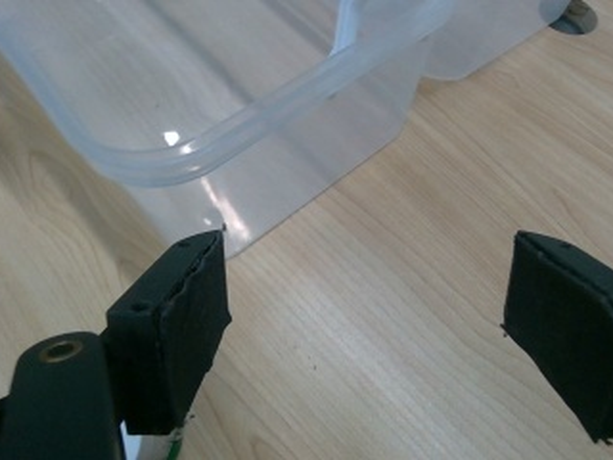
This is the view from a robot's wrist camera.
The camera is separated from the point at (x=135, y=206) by twenty-five centimetres.
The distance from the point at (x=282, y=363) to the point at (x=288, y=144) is thirteen centimetres.
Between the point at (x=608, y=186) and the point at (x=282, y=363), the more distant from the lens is the point at (x=608, y=186).
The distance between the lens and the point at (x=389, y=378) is twenty centimetres.
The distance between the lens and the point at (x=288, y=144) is twenty-seven centimetres.
